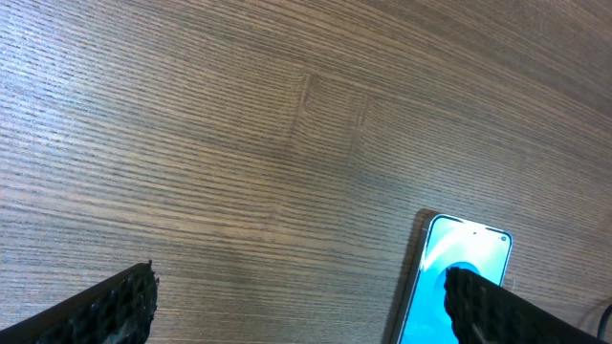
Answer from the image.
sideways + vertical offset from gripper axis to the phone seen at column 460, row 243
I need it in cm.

10.0 cm to the right / 5.6 cm down

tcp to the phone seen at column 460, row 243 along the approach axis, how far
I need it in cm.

about 8.8 cm

